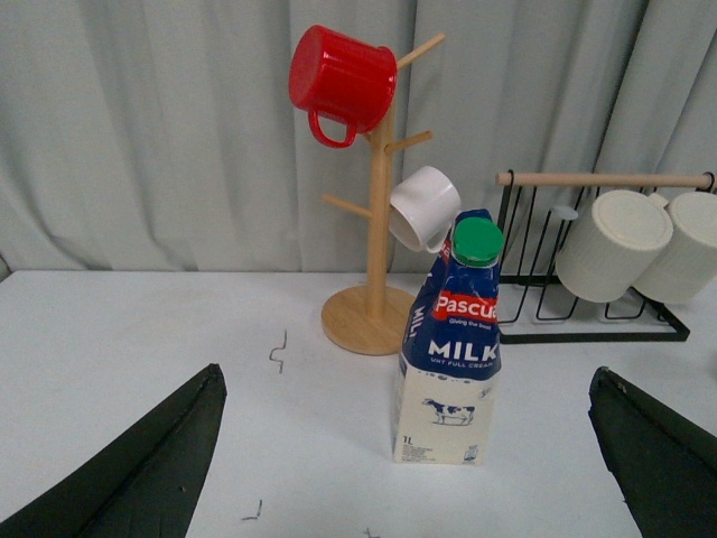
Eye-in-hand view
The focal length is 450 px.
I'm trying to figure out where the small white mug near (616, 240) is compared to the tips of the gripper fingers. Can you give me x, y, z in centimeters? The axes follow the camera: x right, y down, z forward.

(23.0, -5.4, 30.8)

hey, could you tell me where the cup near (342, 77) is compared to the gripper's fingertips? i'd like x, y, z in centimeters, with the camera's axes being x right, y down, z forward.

(-2.1, -17.5, 24.4)

